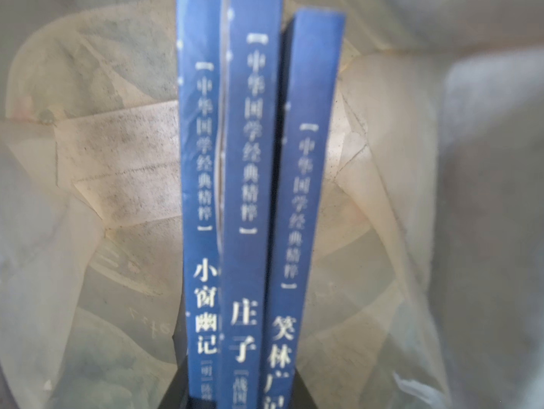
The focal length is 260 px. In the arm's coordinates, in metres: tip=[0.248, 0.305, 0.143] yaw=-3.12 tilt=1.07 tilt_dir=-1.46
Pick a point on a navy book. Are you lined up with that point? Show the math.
Navy book: pixel (193, 40)
Where the gripper would land, going straight down: (238, 359)
Error right in the image: about 0.005 m (measured parallel to the ground, though from here the point appears left of the landing spot)
Error up in the image: about 0.042 m
Image right, in the arm's axes = (cos(yaw), sin(yaw)) = (cos(-3.12), sin(-3.12)) = (-1.000, -0.022)
Image up, in the arm's axes = (-sin(yaw), cos(yaw)) = (0.022, -1.000)
Move = error right * image right + error up * image up = 0.005 * (-1.000, -0.022) + 0.042 * (0.022, -1.000) = (-0.004, -0.042) m
New position = tip + move = (0.248, 0.305) + (-0.004, -0.042) = (0.244, 0.263) m
Length of the move = sqrt((-0.004)^2 + (-0.042)^2) = 0.042 m
Lined up (within 0.02 m)? 0.042 >= 0.02, so no
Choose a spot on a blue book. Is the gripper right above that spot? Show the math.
Blue book: pixel (300, 196)
Where the gripper would land, going straight down: (238, 359)
Error right in the image: about 0.022 m
Error up in the image: about 0.021 m
Image right, in the arm's axes = (cos(yaw), sin(yaw)) = (cos(-3.12), sin(-3.12)) = (-1.000, -0.022)
Image up, in the arm's axes = (-sin(yaw), cos(yaw)) = (0.022, -1.000)
Move = error right * image right + error up * image up = 0.022 * (-1.000, -0.022) + 0.021 * (0.022, -1.000) = (-0.022, -0.021) m
New position = tip + move = (0.248, 0.305) + (-0.022, -0.021) = (0.226, 0.284) m
Length of the move = sqrt((-0.022)^2 + (-0.021)^2) = 0.030 m
Lined up (within 0.02 m)? 0.030 >= 0.02, so no
